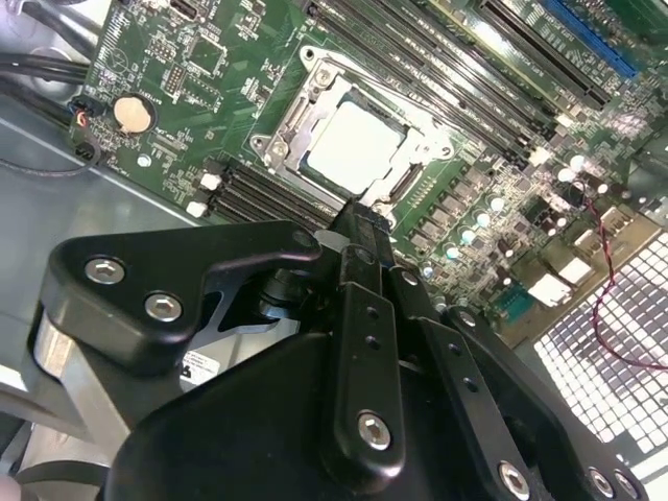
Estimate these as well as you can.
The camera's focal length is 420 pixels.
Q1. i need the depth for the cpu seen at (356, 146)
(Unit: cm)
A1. 23.5

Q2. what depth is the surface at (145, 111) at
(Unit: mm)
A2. 228

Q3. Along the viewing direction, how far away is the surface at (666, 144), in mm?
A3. 230

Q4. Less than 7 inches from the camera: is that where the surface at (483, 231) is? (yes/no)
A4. No

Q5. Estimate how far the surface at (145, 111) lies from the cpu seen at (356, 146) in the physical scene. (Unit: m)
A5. 0.119

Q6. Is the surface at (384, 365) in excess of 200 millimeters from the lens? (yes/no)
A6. No

